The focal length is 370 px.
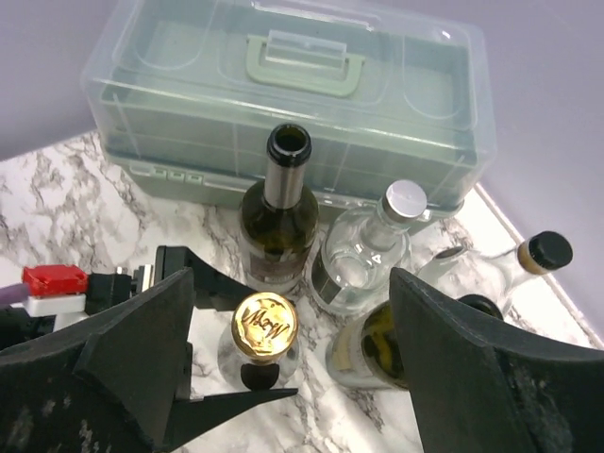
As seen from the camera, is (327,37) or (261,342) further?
(327,37)

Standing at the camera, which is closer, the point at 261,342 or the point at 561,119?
the point at 261,342

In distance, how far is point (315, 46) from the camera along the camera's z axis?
14.87 inches

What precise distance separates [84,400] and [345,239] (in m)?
0.31

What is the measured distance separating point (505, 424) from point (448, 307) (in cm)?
3.7

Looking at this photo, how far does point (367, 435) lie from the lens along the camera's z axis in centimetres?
43.3

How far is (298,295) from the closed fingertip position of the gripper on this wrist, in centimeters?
34.8

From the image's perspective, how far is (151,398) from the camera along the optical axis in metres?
0.11

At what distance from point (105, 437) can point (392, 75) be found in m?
0.38

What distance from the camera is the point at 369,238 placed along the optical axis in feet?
1.14

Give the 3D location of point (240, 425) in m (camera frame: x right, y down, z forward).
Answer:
(-0.074, 0.225, 0.422)

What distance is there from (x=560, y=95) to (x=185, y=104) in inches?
16.98

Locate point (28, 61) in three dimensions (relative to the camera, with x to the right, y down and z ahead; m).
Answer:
(-0.345, -0.209, 0.457)

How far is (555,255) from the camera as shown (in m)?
0.27

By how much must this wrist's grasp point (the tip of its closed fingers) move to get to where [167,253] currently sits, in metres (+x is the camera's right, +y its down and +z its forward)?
(-0.074, -0.005, 0.064)

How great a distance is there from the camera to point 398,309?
13.3cm

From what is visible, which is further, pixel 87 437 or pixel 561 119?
pixel 561 119

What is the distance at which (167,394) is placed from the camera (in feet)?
0.39

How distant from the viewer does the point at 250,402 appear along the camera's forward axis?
0.792ft

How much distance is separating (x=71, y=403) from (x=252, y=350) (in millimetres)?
81

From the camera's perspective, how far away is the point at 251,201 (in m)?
0.31

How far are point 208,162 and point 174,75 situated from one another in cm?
9.8

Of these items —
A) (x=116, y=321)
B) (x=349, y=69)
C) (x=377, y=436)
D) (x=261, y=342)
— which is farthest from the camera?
(x=377, y=436)

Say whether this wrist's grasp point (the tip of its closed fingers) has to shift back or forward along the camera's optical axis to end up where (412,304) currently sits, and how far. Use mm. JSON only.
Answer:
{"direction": "back", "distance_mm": 33}

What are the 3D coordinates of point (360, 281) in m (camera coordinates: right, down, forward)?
(0.057, 0.053, 0.377)

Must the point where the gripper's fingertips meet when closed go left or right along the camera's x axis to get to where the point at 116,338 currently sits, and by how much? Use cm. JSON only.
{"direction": "left", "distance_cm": 4.0}

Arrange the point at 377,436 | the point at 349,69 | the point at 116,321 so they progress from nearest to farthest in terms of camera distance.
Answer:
the point at 116,321, the point at 349,69, the point at 377,436
